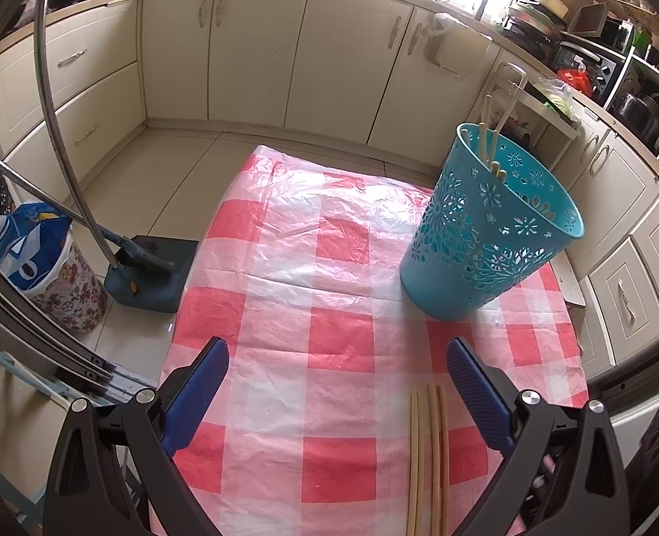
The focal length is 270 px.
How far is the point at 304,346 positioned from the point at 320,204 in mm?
163

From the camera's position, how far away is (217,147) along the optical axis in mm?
1018

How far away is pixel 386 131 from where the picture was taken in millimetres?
1025

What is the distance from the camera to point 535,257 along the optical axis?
0.150m

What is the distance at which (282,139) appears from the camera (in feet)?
3.636

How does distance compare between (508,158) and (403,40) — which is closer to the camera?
(508,158)

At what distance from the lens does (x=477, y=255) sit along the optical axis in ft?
0.571

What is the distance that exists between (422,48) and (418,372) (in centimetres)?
103.5

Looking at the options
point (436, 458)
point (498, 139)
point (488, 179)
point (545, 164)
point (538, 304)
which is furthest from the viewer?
point (545, 164)

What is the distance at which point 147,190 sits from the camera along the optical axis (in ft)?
2.694

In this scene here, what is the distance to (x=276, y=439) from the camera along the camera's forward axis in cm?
16.3

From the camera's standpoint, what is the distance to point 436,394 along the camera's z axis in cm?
20.8

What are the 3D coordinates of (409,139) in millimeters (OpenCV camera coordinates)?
(343, -552, 1036)

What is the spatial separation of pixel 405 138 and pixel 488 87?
0.434 metres

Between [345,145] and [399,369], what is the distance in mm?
1088

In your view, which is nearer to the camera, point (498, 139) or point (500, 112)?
point (498, 139)

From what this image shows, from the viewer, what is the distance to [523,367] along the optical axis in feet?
0.769

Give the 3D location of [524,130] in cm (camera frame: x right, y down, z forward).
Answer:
(82.0, -57.7, 81.3)

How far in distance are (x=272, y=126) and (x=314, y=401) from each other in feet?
3.760

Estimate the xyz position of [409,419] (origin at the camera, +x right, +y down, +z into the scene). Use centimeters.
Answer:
(6.5, 12.4, 19.1)

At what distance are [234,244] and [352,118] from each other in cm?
97.2

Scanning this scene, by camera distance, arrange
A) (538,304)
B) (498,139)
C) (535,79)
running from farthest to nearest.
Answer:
(535,79), (538,304), (498,139)

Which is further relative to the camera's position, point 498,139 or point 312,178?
point 312,178
